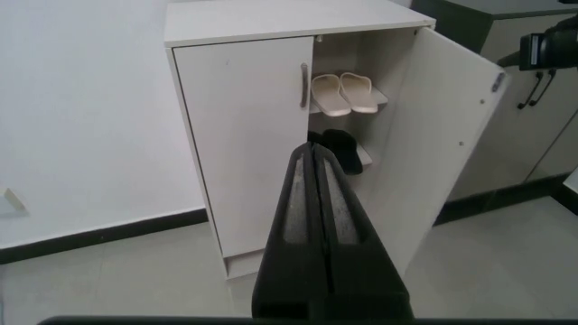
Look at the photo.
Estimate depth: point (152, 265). 1063 millimeters.
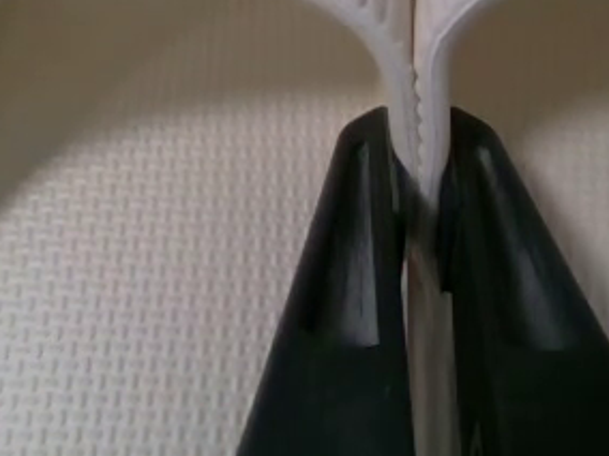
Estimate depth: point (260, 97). 211 millimeters.
